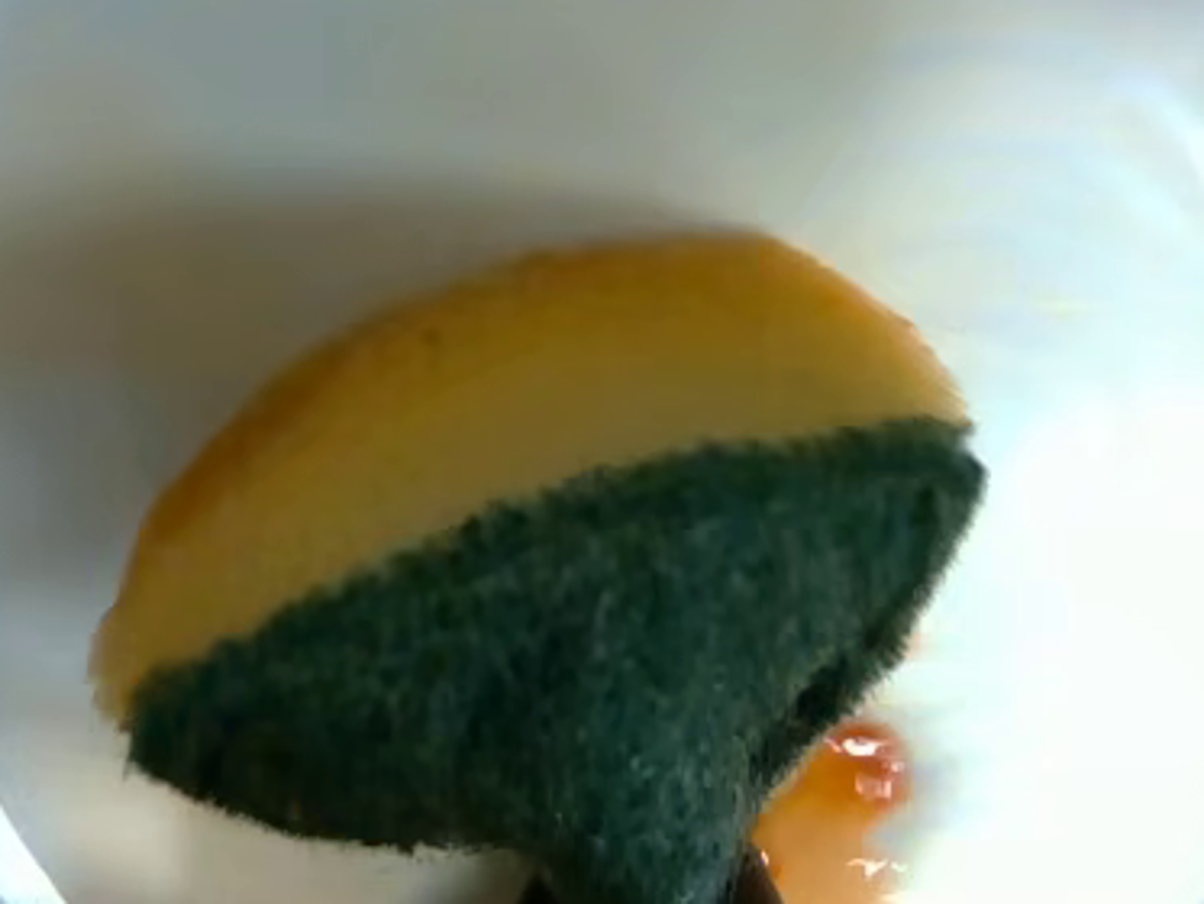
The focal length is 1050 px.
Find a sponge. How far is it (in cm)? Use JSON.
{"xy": [537, 566], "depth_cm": 6.4}
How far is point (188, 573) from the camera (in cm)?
7.6
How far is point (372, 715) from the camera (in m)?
0.068
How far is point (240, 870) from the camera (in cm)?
9.5
